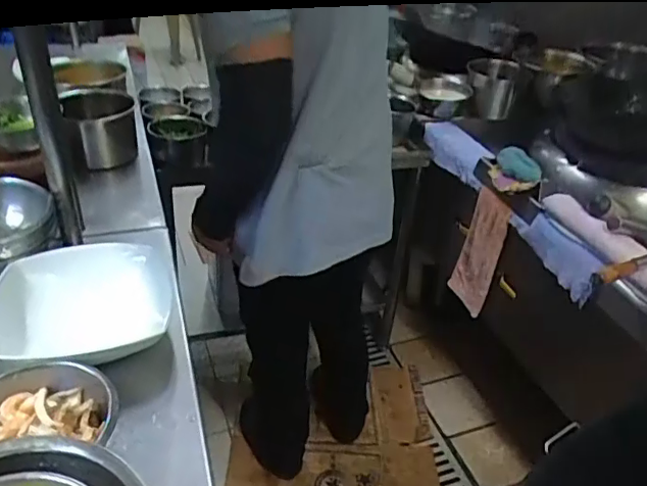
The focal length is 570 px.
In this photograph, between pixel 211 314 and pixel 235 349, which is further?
pixel 235 349

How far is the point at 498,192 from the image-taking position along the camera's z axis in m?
1.326

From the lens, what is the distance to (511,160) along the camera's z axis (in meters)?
1.294

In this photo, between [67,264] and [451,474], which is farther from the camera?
[451,474]

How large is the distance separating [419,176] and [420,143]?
0.111 meters

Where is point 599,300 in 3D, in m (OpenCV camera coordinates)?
(0.515, 0.108, 1.064)

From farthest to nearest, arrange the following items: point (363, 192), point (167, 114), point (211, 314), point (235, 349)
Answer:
1. point (235, 349)
2. point (211, 314)
3. point (167, 114)
4. point (363, 192)

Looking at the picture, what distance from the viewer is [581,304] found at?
1116 millimetres

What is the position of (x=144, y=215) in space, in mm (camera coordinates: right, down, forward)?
(-326, -49, 1036)

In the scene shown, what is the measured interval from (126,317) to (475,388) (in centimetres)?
133.8

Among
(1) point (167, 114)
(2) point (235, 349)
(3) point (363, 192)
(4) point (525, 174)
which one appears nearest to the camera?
(3) point (363, 192)

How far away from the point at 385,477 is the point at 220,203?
0.987 m

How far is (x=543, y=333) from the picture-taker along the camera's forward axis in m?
1.138

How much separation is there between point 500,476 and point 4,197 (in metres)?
1.382

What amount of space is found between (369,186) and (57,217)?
0.539 m

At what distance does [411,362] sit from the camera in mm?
1896

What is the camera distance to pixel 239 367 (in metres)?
1.905

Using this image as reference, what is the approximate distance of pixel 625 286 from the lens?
3.299ft

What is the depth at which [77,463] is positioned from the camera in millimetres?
502

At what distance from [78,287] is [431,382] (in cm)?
131.0

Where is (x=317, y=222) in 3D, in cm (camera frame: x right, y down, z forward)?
(-1.0, -3.7, 101.7)

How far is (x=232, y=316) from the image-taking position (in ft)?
5.809

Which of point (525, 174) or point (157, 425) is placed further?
point (525, 174)
